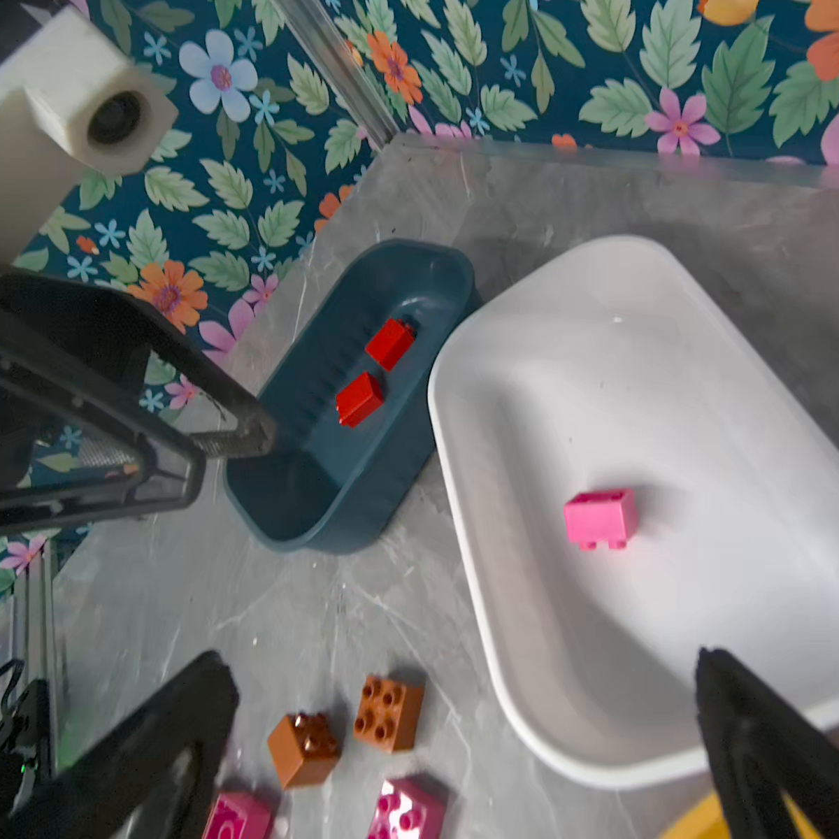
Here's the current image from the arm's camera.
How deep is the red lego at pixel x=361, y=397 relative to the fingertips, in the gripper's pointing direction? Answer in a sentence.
The along-axis distance from the fingertips to the red lego at pixel x=361, y=397 works out to 318 millimetres.
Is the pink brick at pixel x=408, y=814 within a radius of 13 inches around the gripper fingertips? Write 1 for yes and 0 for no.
1
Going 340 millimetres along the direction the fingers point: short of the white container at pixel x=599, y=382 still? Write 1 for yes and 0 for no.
0
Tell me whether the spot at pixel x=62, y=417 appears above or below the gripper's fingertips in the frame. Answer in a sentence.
In the frame, the spot at pixel x=62, y=417 is above the gripper's fingertips.
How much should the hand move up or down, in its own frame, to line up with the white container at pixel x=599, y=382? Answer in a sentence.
In the tool frame, the vertical correction needed to align with the white container at pixel x=599, y=382 is 40 millimetres down.
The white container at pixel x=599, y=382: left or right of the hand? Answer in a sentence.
Relative to the gripper, the white container at pixel x=599, y=382 is on the right.
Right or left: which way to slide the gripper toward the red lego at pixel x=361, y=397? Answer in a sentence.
With respect to the fingers, the red lego at pixel x=361, y=397 is located on the left.
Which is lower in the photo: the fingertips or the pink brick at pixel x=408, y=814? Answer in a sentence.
The pink brick at pixel x=408, y=814 is lower in the photo.
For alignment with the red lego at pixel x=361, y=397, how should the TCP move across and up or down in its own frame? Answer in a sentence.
In the tool frame, pointing the fingers straight at the red lego at pixel x=361, y=397 calls for a shift of 82 millimetres left and 91 millimetres down.
